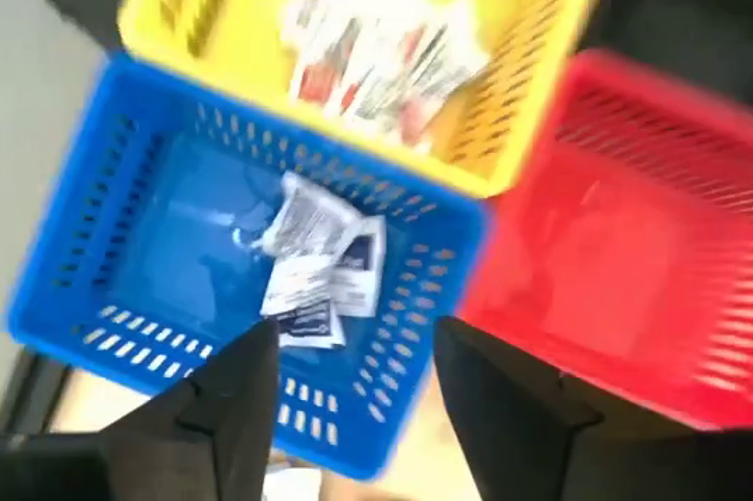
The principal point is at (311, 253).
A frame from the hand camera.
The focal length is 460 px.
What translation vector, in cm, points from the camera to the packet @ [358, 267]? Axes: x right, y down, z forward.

(2.2, 0.7, 20.8)

